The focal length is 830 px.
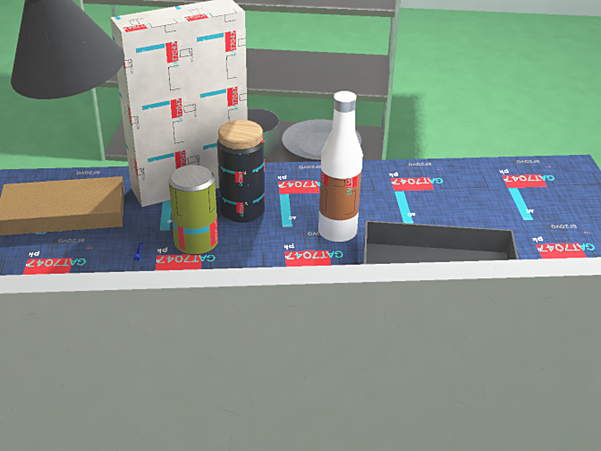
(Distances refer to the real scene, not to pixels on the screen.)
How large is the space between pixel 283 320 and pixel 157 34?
2.235ft

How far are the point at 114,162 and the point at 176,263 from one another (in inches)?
59.96

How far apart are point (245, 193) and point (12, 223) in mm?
358

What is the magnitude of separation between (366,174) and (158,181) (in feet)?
1.163

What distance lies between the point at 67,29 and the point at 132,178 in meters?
0.474

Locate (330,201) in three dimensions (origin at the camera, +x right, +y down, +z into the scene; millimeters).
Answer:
(44, -35, 1225)

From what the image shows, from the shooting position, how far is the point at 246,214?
4.214 feet

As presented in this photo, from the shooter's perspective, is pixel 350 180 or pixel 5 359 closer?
pixel 5 359

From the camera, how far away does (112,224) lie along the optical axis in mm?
1279

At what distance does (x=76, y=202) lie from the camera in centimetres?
128.5

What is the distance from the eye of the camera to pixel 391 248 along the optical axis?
124.9cm

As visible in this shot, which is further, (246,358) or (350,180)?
(350,180)

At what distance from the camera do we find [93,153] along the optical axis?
106.22 inches

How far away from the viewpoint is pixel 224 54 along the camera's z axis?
1.242 metres

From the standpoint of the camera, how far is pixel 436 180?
1407 mm

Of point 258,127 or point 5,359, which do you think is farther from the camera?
point 258,127

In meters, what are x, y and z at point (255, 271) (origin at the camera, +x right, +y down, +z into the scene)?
(-0.033, 0.034, 0.611)

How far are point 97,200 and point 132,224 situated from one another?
0.067 metres

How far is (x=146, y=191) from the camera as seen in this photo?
1315 mm

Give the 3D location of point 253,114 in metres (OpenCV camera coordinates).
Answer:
(-0.155, -0.369, 2.738)

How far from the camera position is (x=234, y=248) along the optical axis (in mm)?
1247
